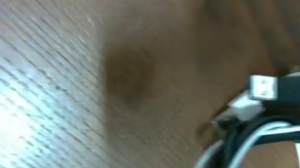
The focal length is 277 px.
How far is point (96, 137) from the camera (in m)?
0.136
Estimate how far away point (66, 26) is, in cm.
12.1
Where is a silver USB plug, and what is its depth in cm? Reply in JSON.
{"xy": [262, 87], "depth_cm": 14.0}
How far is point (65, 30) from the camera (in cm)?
12.1
